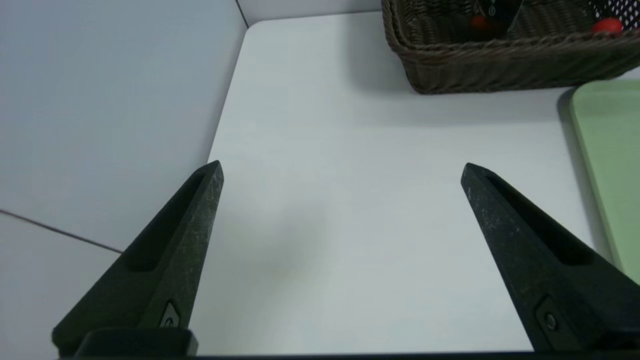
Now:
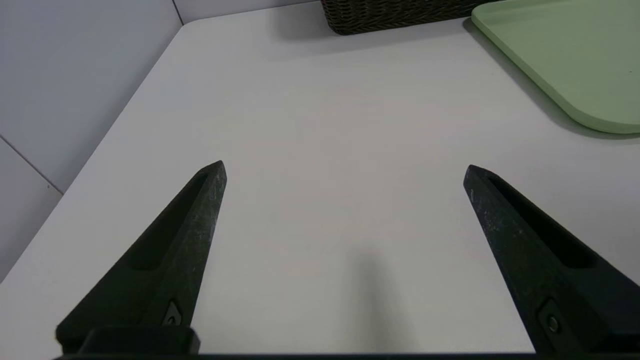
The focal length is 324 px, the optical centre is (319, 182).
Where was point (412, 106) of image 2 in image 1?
[475, 239]
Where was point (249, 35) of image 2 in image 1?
[320, 67]
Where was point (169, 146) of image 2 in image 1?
[252, 237]
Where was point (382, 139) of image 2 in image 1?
[440, 280]
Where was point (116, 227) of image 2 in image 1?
[221, 325]
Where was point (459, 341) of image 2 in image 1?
out of view
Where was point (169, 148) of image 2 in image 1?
[253, 239]
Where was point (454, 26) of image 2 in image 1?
[547, 101]
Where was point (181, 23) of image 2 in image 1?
[245, 25]
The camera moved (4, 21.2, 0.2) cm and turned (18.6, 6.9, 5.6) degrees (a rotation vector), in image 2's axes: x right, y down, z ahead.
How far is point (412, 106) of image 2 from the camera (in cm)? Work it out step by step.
Same point in image 1: (475, 239)
Lens distortion: small
Corrected for the turn = (475, 239) rotated by (-18.6, -6.9, -5.6) degrees = (453, 336)
Shift in y = 336 − 106 = 230 px
Pixels from centre = 336 − 182 = 154 px
Depth = (focal length × move down − pixels from centre × move ahead) / shift = (324 × 21.2 − 154 × 0.2) / 230 = (6868.8 − 30.8) / 230 = 6838 / 230 = 29.7 cm
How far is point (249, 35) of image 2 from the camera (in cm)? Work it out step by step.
Same point in image 1: (320, 67)
Lens distortion: small
Corrected for the turn = (320, 67) rotated by (-18.6, -6.9, -5.6) degrees = (276, 178)
Shift in y = 178 − 35 = 143 px
Pixels from centre = 178 − 182 = -4 px
Depth = (focal length × move down − pixels from centre × move ahead) / shift = (324 × 21.2 − (-4) × 0.2) / 143 = (6868.8 − (-0.8)) / 143 = 6869.6 / 143 = 48.0 cm
